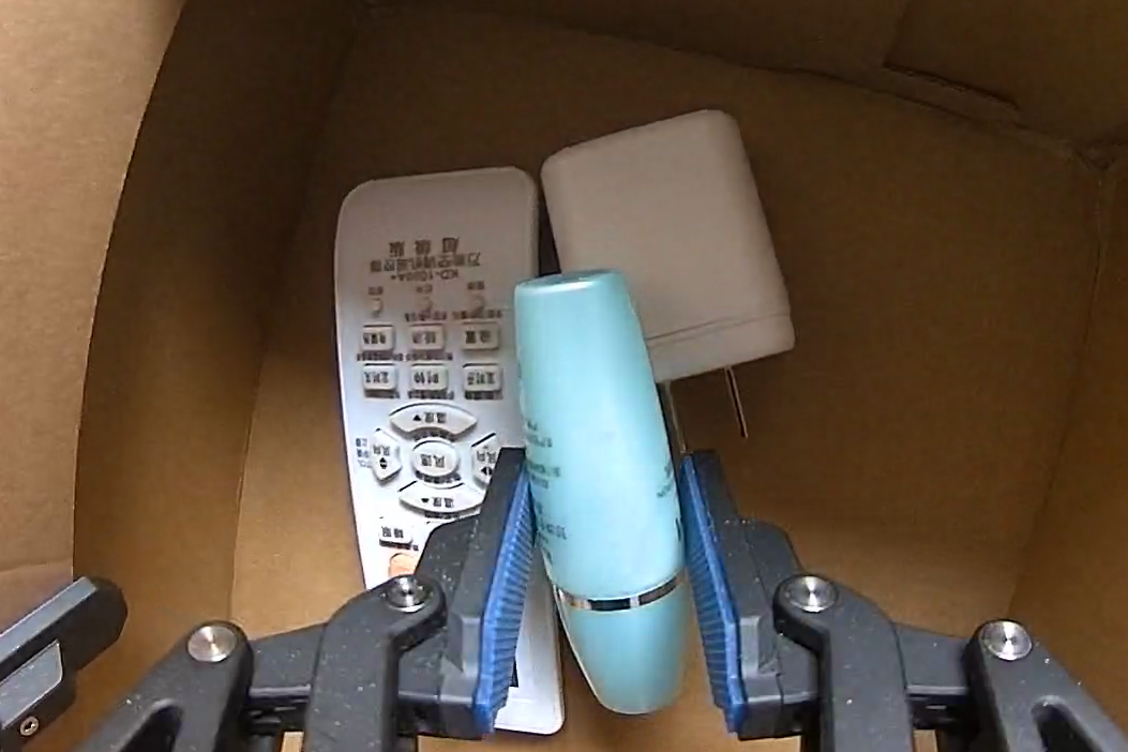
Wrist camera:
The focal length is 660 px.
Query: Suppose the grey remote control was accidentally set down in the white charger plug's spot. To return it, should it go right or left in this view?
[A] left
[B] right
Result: A
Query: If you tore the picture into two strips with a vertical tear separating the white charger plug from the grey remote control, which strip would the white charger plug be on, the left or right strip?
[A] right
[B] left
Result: A
